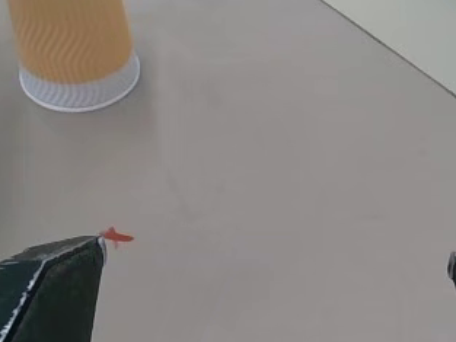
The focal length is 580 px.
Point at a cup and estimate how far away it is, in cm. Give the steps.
Location: (77, 61)
Edges: (12, 19), (122, 1)
Size in pixels = sqrt((122 - 12)^2 + (19 - 1)^2) = 111 px
True size ≈ 5.7 cm
Depth = focal length * true size / size in pixels = 580 * 5.7 / 111 = 29.8 cm
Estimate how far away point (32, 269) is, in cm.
7.5
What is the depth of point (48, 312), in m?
0.07
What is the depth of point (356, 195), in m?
0.30
